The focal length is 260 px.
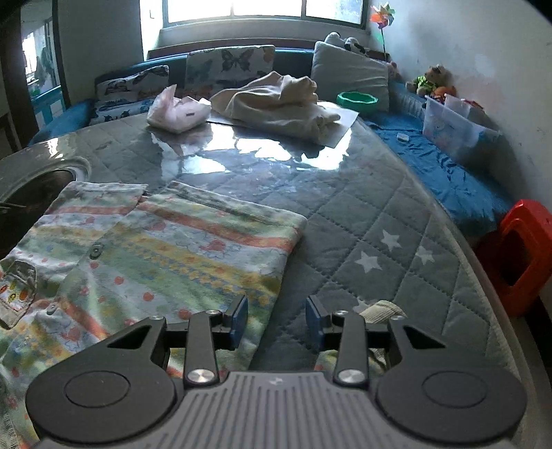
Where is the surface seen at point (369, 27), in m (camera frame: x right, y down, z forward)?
(0.959, -2.177, 1.828)

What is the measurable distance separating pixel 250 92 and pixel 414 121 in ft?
4.771

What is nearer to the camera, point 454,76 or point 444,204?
point 444,204

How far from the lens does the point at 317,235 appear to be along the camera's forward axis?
0.229 m

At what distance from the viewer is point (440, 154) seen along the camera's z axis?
1.086 metres

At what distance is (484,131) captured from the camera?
858 millimetres

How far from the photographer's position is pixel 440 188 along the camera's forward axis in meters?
0.863

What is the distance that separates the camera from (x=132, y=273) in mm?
184

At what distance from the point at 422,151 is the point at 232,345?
133.9 centimetres

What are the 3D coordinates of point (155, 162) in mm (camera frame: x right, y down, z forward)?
(-170, -108, 321)

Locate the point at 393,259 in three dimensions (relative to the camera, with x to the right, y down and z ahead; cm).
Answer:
(10.4, 1.7, 21.1)

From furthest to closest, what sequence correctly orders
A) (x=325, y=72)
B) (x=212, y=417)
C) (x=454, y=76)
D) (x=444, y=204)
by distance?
(x=325, y=72) > (x=454, y=76) > (x=444, y=204) > (x=212, y=417)

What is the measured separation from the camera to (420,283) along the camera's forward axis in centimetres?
19.2

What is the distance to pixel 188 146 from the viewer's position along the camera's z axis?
0.355 meters

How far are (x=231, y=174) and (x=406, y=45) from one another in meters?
2.212

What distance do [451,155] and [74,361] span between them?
1494 mm

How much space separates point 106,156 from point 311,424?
0.464 metres

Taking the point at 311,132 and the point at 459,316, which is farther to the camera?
the point at 311,132

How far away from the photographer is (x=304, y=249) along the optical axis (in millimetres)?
216

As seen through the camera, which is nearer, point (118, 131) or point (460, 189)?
point (118, 131)

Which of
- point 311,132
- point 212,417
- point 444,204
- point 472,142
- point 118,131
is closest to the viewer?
point 212,417

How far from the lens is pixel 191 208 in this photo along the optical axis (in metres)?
0.248

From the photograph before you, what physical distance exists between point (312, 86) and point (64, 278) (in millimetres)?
461
